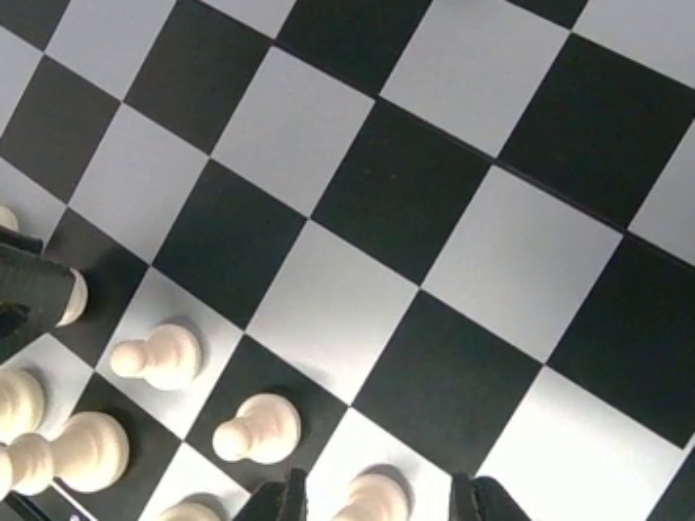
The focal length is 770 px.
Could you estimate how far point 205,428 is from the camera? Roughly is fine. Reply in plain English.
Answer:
Maybe 19 centimetres.
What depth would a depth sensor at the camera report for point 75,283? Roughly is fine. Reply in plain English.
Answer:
Roughly 19 centimetres from the viewpoint.
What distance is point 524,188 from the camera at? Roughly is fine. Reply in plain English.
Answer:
Looks like 16 centimetres.
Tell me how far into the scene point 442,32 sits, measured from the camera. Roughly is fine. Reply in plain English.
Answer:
Looks like 17 centimetres.
